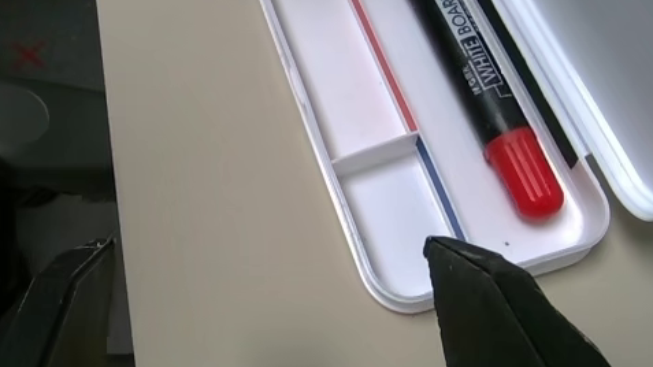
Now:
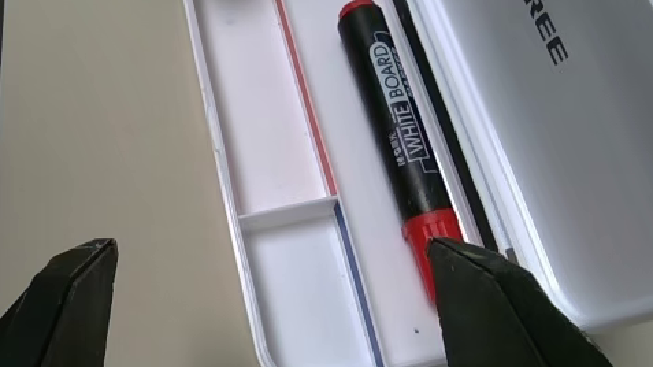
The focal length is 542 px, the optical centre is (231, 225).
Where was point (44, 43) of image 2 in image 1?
[136, 40]
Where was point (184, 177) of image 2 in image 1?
[276, 136]
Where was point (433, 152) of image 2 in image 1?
[505, 78]
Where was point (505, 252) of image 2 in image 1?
[585, 156]
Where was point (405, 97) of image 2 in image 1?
[473, 33]
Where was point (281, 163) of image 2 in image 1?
[362, 111]
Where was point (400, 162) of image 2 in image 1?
[476, 91]
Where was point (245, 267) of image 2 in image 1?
[343, 203]
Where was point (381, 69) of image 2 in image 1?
[447, 10]
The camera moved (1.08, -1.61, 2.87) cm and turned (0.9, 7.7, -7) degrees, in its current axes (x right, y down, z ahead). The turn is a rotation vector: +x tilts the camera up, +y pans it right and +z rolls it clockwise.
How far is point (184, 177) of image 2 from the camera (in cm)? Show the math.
Same point in image 1: (276, 136)
Lens distortion: small
Corrected for the turn = (276, 136) rotated by (-0.9, -7.7, 7) degrees = (213, 147)
Shift in y = 147 − 177 = -30 px
Pixels from centre = 147 − 225 = -78 px
Depth = (focal length × move down − pixels from centre × move ahead) / shift = (542 × (-1.61) − (-78) × 2.87) / (-30) = (-872.62 − (-223.86)) / (-30) = -648.76 / (-30) = 21.6 cm
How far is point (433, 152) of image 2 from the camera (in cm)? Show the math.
Same point in image 1: (505, 78)
Lens distortion: small
Corrected for the turn = (505, 78) rotated by (-0.9, -7.7, 7) degrees = (432, 123)
Shift in y = 123 − 152 = -29 px
Pixels from centre = 123 − 225 = -102 px
Depth = (focal length × move down − pixels from centre × move ahead) / shift = (542 × (-1.61) − (-102) × 2.87) / (-29) = (-872.62 − (-292.74)) / (-29) = -579.88 / (-29) = 20.0 cm
